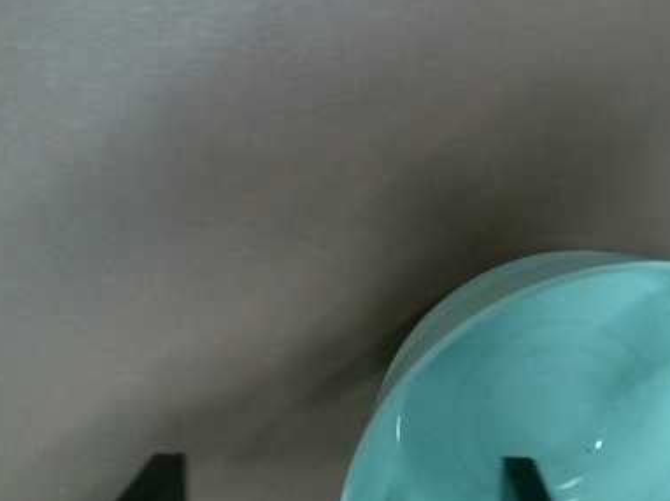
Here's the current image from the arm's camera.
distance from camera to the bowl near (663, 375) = 7 inches
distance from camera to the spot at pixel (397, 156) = 6 inches
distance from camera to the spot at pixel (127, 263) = 7 inches
